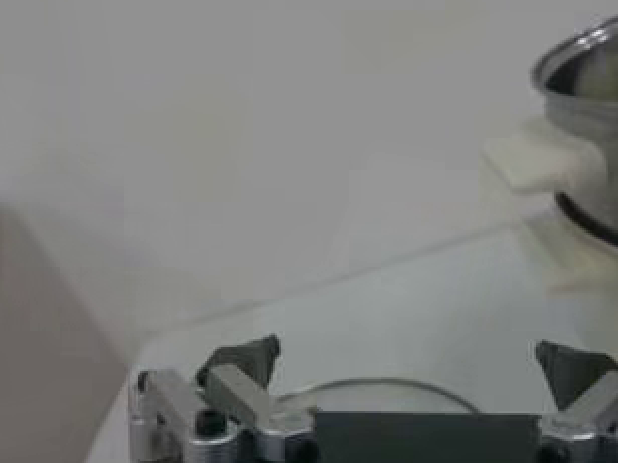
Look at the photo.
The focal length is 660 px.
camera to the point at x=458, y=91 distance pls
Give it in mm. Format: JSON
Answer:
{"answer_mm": 634}
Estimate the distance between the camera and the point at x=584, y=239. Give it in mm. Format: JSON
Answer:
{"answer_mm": 335}
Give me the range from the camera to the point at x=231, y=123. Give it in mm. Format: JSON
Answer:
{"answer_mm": 664}
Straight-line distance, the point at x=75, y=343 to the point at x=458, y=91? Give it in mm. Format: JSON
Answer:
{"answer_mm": 502}
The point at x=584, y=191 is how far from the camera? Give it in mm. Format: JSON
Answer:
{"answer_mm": 312}
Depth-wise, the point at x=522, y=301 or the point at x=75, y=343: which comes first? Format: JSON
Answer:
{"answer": "point at x=522, y=301"}
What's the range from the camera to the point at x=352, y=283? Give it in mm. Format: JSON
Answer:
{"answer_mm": 695}
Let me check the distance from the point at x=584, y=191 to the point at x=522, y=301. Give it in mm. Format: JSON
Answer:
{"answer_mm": 263}
